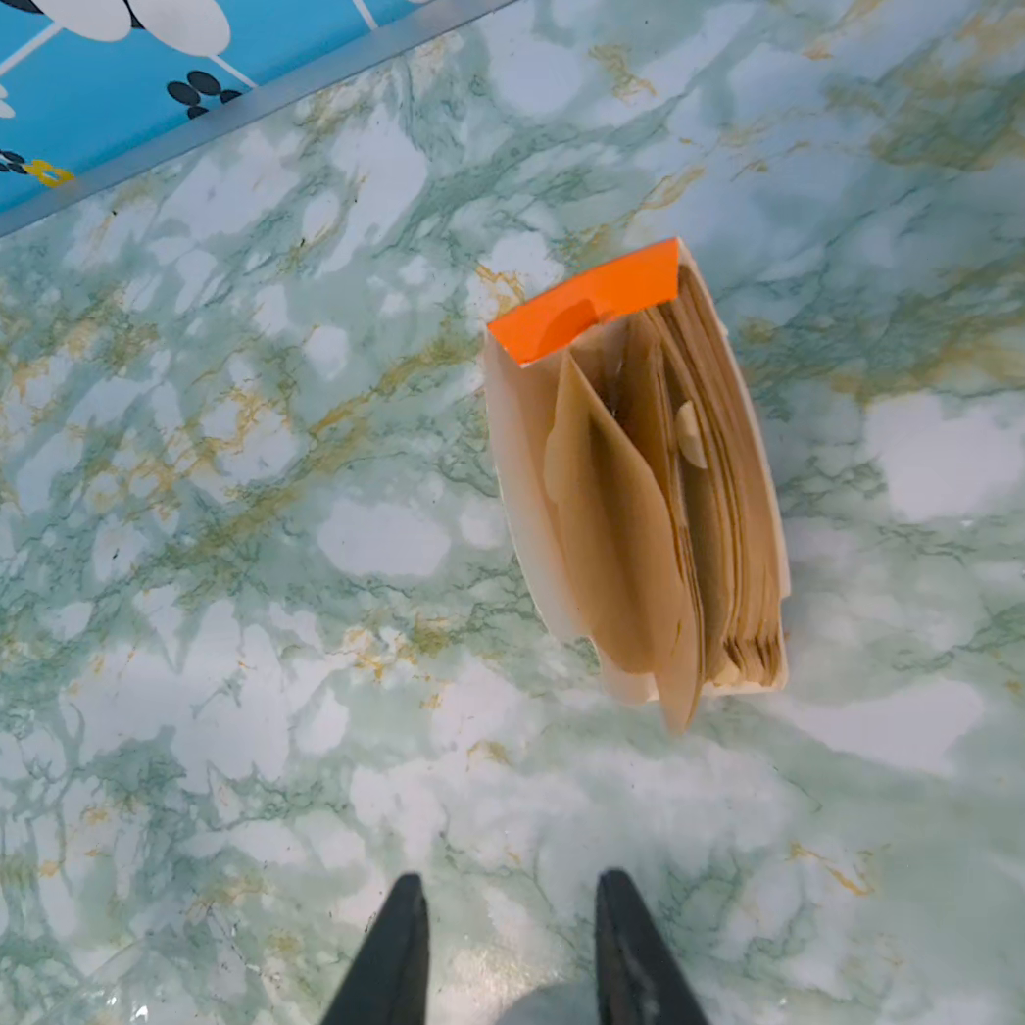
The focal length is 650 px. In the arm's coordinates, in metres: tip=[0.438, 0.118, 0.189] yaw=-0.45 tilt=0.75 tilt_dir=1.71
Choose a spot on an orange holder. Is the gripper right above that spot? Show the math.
Orange holder: at (587, 305)
Spot straight below the gripper: (719, 733)
Error right in the picture ≈ -0.008 m
Error up in the picture ≈ 0.115 m
Picture right, in the arm's axes = (cos(yaw), sin(yaw)) = (cos(-0.45), sin(-0.45)) = (0.900, -0.435)
Picture up, in the arm's axes = (-sin(yaw), cos(yaw)) = (0.435, 0.900)
Move = error right × picture right + error up × picture up = -0.008 × (0.900, -0.435) + 0.115 × (0.435, 0.900) = (0.043, 0.107) m
Goal = tip + move = (0.438, 0.118) + (0.043, 0.107) = (0.481, 0.225) m
Length of the move = √(0.043² + 0.107²) = 0.115 m
Lined up (within 0.02 m)? 0.115 ≥ 0.02, so no
